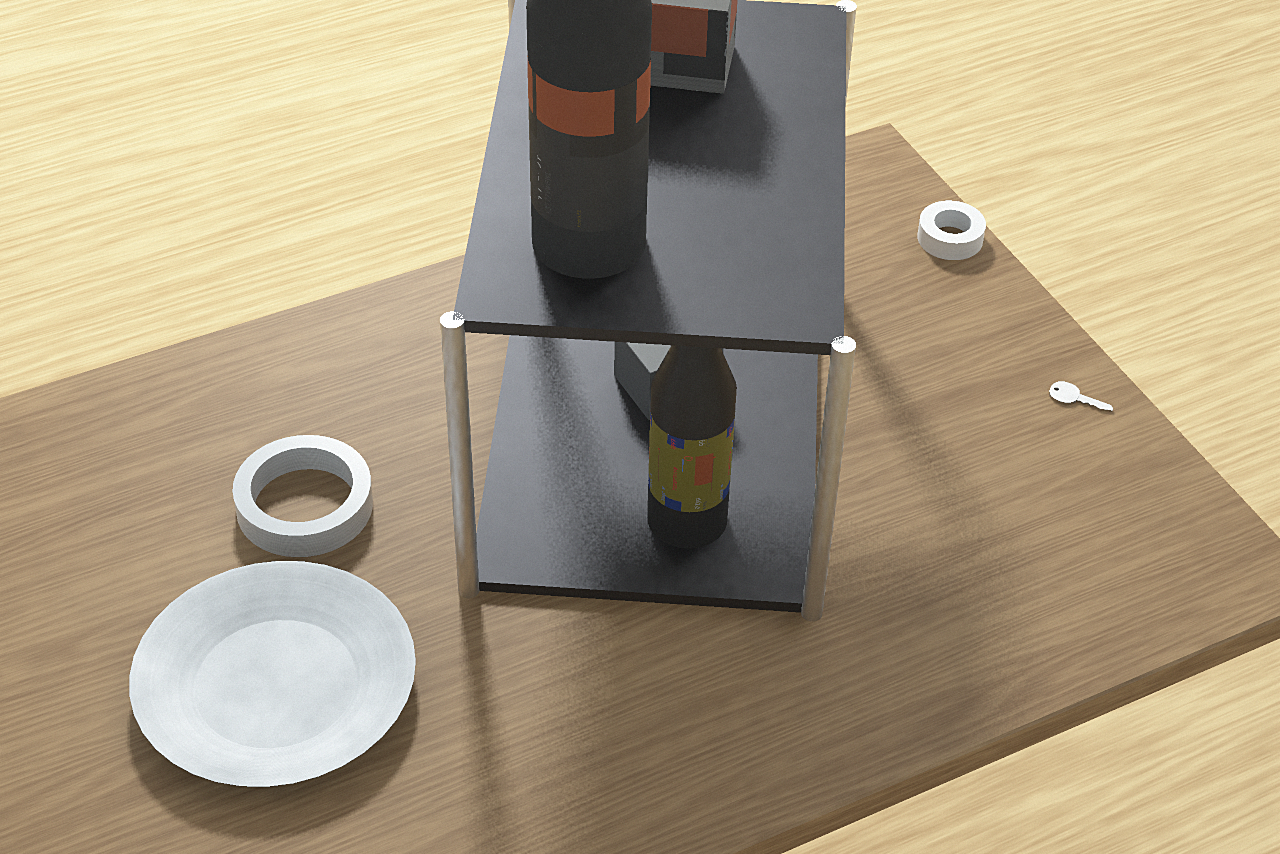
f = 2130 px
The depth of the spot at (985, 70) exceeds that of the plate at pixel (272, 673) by 1.68 meters.
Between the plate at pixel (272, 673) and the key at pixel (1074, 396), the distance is 0.67 meters.
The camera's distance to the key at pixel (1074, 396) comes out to 1.70 meters.
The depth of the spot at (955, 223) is 1.84 meters.
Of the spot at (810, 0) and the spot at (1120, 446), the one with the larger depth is the spot at (810, 0).
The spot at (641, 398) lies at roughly 1.66 meters from the camera.
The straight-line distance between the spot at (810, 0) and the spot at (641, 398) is 1.77 meters.
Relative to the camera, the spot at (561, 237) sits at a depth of 1.37 meters.
